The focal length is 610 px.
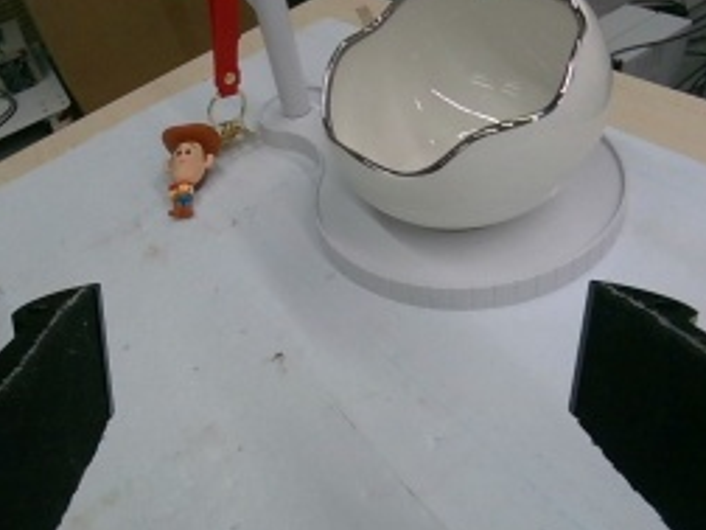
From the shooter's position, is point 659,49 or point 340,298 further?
point 659,49

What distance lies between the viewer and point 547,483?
9.44 inches

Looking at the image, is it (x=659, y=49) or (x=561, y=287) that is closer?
(x=561, y=287)

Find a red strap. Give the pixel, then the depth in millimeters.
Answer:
(222, 12), 364 millimeters

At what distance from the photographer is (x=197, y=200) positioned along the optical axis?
40.2cm

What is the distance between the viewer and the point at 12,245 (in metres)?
0.403

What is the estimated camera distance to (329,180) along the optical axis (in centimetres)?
36.7

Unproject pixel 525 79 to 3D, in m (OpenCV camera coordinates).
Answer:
(0.087, -0.095, 0.330)

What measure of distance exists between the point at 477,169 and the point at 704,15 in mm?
1775

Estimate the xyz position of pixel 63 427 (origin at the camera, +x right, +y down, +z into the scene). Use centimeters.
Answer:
(-3.9, 2.2, 7.7)

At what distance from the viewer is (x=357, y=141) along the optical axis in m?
0.329

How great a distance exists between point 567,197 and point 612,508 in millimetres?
158

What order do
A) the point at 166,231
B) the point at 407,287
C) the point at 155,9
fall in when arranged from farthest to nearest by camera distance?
the point at 155,9, the point at 166,231, the point at 407,287

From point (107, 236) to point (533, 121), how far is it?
10.77 inches

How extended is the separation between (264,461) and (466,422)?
0.287 ft

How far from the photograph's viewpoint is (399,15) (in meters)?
0.336

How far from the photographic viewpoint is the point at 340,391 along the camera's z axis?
279 mm

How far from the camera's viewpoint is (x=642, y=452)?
9.1 centimetres
